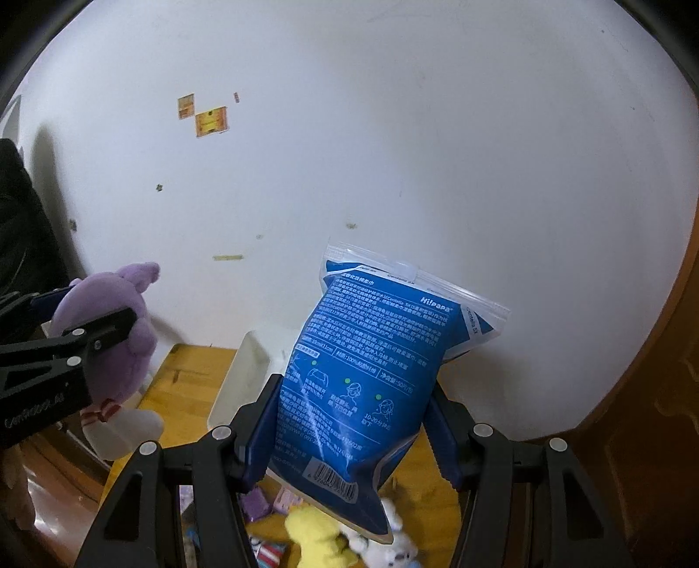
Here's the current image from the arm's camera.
Let me know the depth of the spot at [543, 325]. Report lengths in centimeters. Tell me briefly.

The spot at [543, 325] sits 52.7 centimetres from the camera.

Can you tell how far the spot at [197, 239] is from the camera in centimeters? Answer in a sentence.

The range from the camera to the spot at [197, 239] is 46.4 centimetres.

Ranking the spot at [476, 503] and the spot at [575, 273] by distance from the camera, which comes out farther? Answer in a sentence.

Comparing how far the spot at [476, 503] and the spot at [575, 273] are from the camera, the farther is the spot at [575, 273].

For the spot at [425, 290] and the spot at [420, 193], which is farther from the camera? Answer in a sentence.

Ranking the spot at [425, 290] and the spot at [420, 193] by depth, the farther comes out as the spot at [420, 193].

How far off is the spot at [178, 393] from whoever took this picture in centimeters? Answer in a sentence.

By my estimate, the spot at [178, 393] is 48.8 centimetres from the camera.

